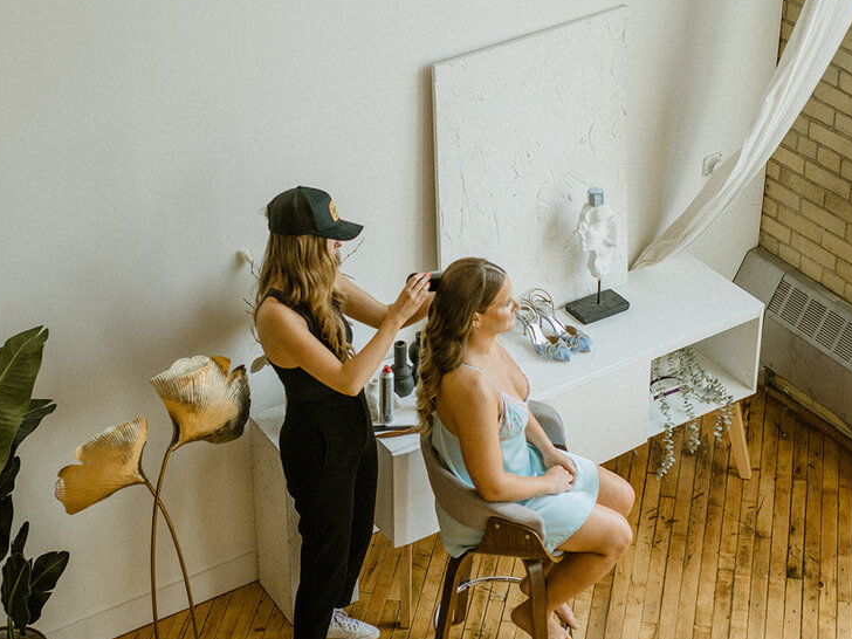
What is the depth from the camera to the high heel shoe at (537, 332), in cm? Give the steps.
Edge pixels: (516, 312), (570, 359)
Physical span parallel to the image plane: about 24.6 cm
Span in pixels = sqrt((570 - 516)^2 + (359 - 312)^2) = 72 px
Focal length: about 1330 px
Distance from the camera = focal length * physical span / span in pixels = 1330 * 24.6 / 72 = 454.4 cm
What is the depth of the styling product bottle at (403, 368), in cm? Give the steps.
Edge pixels: (401, 340), (405, 397)
Physical span parallel to the image plane: about 18.7 cm
Span in pixels = sqrt((405 - 401)^2 + (397 - 340)^2) = 57 px
Distance from the camera = focal length * physical span / span in pixels = 1330 * 18.7 / 57 = 436.3 cm
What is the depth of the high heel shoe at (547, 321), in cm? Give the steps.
Edge pixels: (530, 290), (587, 352)
Physical span parallel to the image plane: about 29.5 cm
Span in pixels = sqrt((587 - 530)^2 + (352 - 290)^2) = 84 px
Distance from the camera = focal length * physical span / span in pixels = 1330 * 29.5 / 84 = 467.1 cm
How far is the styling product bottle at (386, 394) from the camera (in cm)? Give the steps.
Edge pixels: (387, 364), (387, 425)
Physical span parallel to the image plane: about 19.3 cm
Span in pixels = 425 - 364 = 61 px
Distance from the camera = focal length * physical span / span in pixels = 1330 * 19.3 / 61 = 420.8 cm
